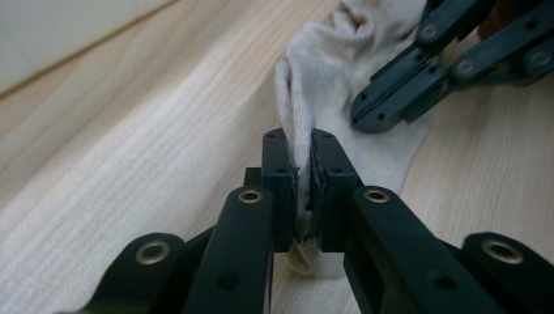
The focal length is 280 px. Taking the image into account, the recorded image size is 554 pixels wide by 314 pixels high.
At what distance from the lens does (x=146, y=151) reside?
4.91 inches

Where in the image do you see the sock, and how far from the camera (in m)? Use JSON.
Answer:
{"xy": [327, 72], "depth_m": 0.144}

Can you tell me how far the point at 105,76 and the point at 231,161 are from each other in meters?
0.077

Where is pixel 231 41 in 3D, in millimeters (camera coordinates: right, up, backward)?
(-26, 67, -164)

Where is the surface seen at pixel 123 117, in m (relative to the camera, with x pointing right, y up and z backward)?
(-0.071, 0.019, -0.130)

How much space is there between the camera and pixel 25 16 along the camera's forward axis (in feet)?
0.359

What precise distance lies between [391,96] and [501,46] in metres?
0.042

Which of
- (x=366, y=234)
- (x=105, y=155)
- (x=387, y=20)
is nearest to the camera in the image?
(x=366, y=234)

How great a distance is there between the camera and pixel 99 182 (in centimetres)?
11.5

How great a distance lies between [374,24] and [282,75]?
70 mm

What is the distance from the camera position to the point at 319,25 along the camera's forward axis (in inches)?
6.19

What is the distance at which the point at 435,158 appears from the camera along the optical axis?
15.0 centimetres

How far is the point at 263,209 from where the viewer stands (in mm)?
71

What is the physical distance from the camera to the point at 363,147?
0.415 feet

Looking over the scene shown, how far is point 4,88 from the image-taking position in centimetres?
12.1

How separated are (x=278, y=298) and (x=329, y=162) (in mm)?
58

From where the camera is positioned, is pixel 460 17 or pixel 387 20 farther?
pixel 387 20

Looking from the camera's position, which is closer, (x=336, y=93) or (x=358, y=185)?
(x=358, y=185)
